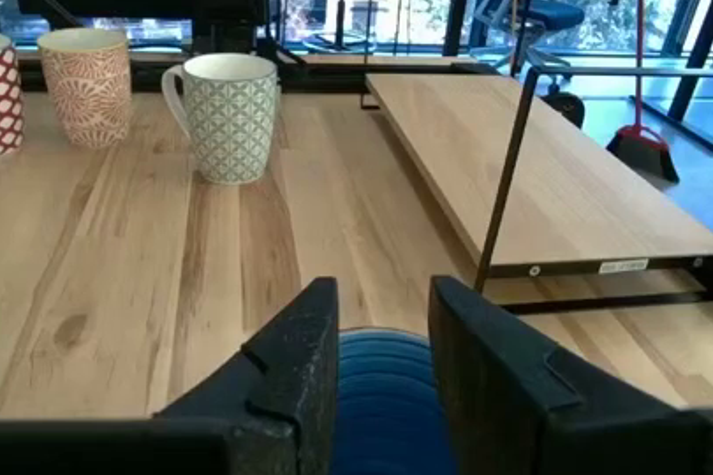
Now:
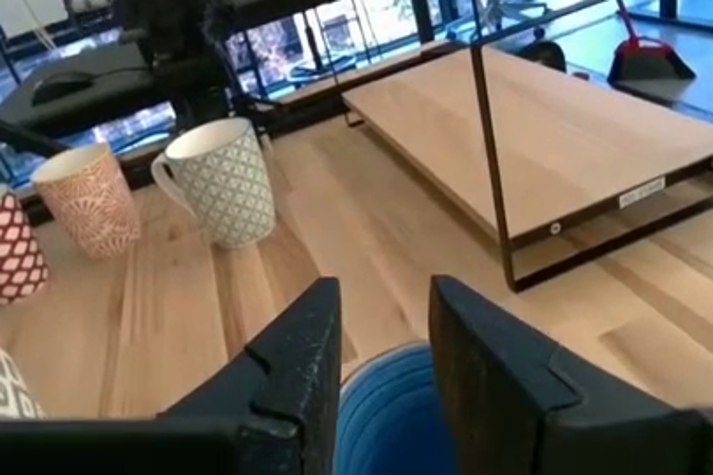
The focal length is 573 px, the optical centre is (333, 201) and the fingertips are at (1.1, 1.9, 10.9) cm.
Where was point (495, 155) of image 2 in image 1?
[509, 182]
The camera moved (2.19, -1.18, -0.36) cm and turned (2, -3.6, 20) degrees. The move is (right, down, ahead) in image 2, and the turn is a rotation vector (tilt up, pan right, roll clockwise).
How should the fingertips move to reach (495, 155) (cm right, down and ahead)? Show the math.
Match in image 1: (509, 182)
Lens distortion: small
Corrected for the turn = (509, 182) rotated by (-2, 3.6, -20) degrees = (534, 135)
Parallax in x = 534 - 495 = 39 px
Pixels from centre = 534 - 333 = 201 px
Depth = (focal length * move right - pixels from centre * move ahead) / parallax = (573 * 2.19 - 201 * (-0.36)) / 39 = (1254.87 - (-72.36)) / 39 = 1327.23 / 39 = 34.0 cm
Right of the camera = (x - centre x) * depth / focal length = (495 - 333) * 34.0 / 573 = 9.6 cm
Down from the camera = (y - centre y) * depth / focal length = (155 - 201) * 34.0 / 573 = -2.7 cm
Offset = (right, down, depth) - fingertips = (9.6, -2.7, 34.0) - (1.1, 1.9, 10.9) = (8.5, -4.6, 23.1) cm
Would closing now pinch that exact spot? no
